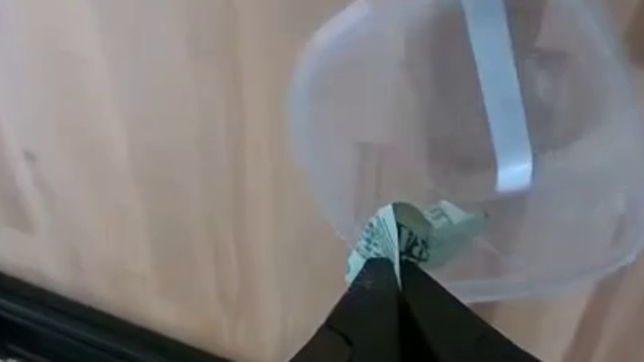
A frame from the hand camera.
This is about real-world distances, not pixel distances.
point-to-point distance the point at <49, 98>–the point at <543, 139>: 9.3 inches.
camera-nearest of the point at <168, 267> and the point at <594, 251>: The point at <594, 251>.
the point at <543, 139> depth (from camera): 6.8 inches.
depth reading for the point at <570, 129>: 6.7 inches.
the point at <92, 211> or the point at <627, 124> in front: The point at <627, 124>.
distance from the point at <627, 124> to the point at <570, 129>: 0.7 inches.
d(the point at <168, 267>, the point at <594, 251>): 8.8 inches.
